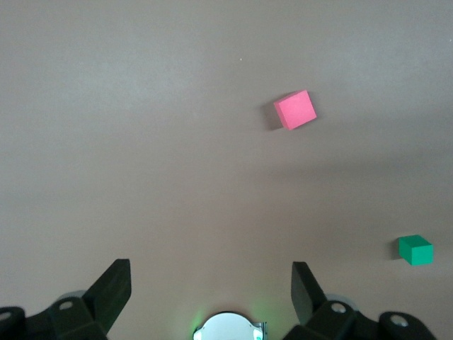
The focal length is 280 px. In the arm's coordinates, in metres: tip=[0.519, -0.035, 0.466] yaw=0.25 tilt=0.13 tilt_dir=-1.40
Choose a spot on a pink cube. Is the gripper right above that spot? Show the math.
Pink cube: pixel (294, 109)
Spot straight below the gripper: (226, 154)
Error right in the image ≈ 0.138 m
Error up in the image ≈ 0.097 m
Image right, in the arm's axes = (cos(yaw), sin(yaw)) = (cos(0.25), sin(0.25)) = (0.969, 0.247)
Image up, in the arm's axes = (-sin(yaw), cos(yaw)) = (-0.247, 0.969)
Move = error right × image right + error up × image up = 0.138 × (0.969, 0.247) + 0.097 × (-0.247, 0.969) = (0.110, 0.128) m
Target = tip + move = (0.519, -0.035) + (0.110, 0.128) = (0.629, 0.093) m
Length of the move = √(0.110² + 0.128²) = 0.169 m
Lined up (within 0.02 m)? 0.169 ≥ 0.02, so no
